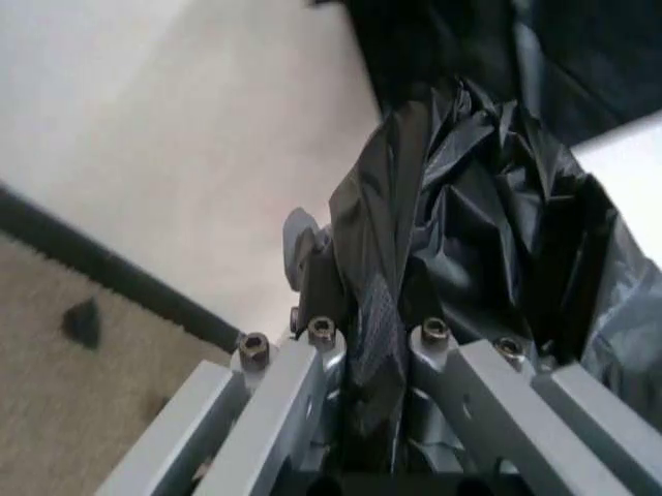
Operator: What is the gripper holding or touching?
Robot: It appears to be holding crumpled black plastic between its fingers.
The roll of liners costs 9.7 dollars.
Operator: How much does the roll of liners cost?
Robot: It costs 9.7 dollars.
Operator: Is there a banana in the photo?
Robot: No, there isn't.
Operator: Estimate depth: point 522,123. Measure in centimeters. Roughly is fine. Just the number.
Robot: 14
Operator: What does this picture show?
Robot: A close-up view from a gripper with grey metal fingers at crumpled black plastic, with a pale surface and a beige area behind it.
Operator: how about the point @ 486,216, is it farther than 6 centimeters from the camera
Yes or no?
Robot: yes
